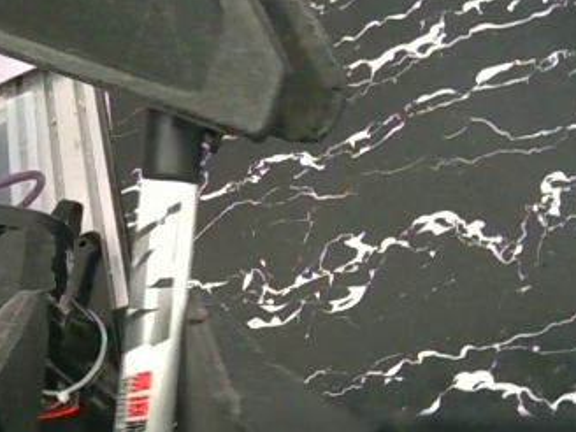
[INFO] est. distance the marker at 151,316 to point 76,362: 36.8 cm
[INFO] depth of the marker at 151,316: 12.6 cm
[INFO] depth reading for point 304,422: 8.2 cm
[INFO] point 99,302 z-depth: 53.7 cm
[INFO] camera-to-point 213,213 distance: 55.3 cm
[INFO] point 499,260 z-depth: 48.2 cm
[INFO] spatial distance point 216,39 to point 499,260: 39.2 cm
[INFO] direct distance point 260,273–point 304,422: 43.6 cm
